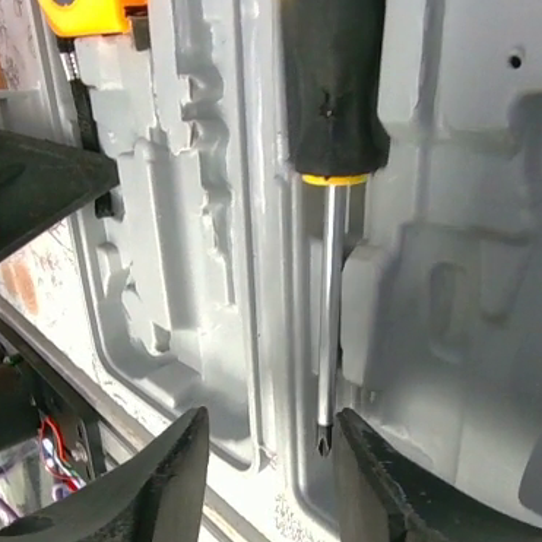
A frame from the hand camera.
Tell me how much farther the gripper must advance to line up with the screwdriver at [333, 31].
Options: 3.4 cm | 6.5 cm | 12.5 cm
3.4 cm
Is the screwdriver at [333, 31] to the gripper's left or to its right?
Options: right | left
right
